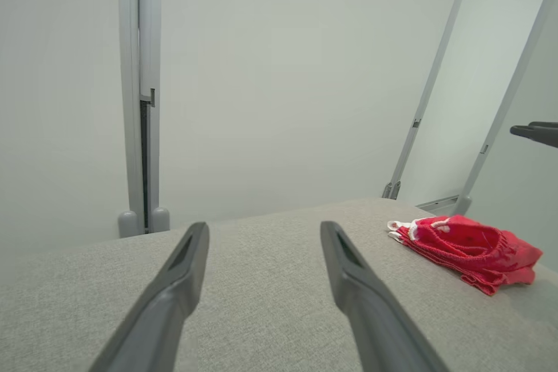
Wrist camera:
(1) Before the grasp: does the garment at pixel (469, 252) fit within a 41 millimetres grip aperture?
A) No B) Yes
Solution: A)
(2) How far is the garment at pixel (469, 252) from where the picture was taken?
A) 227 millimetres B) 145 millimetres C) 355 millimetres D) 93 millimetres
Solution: C)
